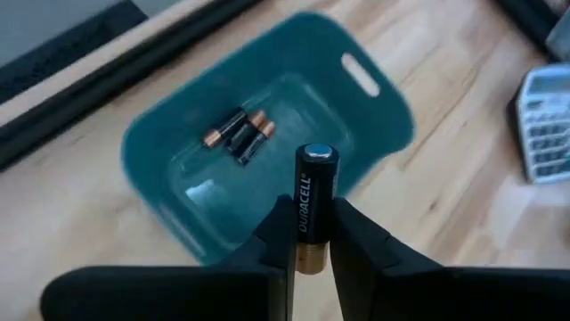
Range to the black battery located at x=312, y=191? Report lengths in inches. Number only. 3.6
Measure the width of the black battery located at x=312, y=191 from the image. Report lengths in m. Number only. 0.012
